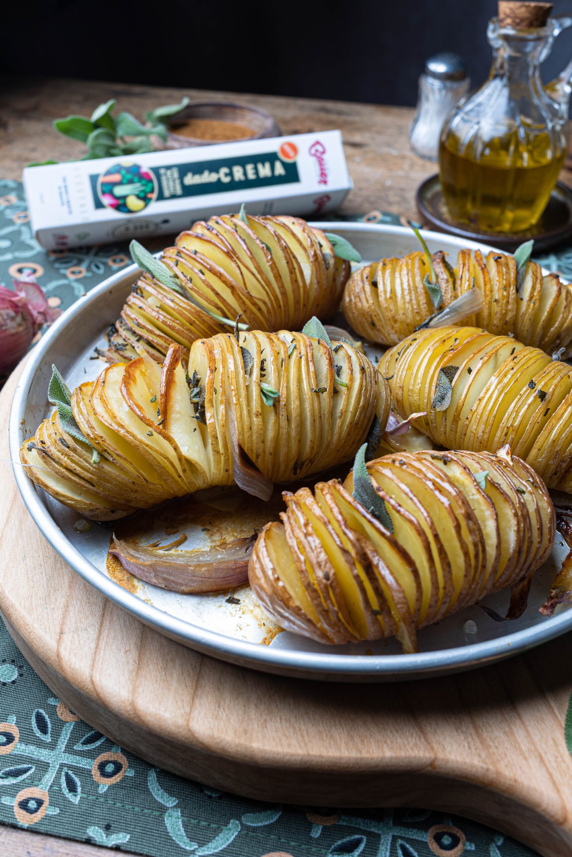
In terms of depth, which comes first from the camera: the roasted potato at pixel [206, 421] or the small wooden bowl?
roasted potato
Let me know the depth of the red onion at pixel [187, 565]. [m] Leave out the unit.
0.321
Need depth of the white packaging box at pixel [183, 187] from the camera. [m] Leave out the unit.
0.487
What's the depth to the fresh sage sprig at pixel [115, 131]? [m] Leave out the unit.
0.535
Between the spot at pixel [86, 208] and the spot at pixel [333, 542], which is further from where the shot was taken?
spot at pixel [86, 208]
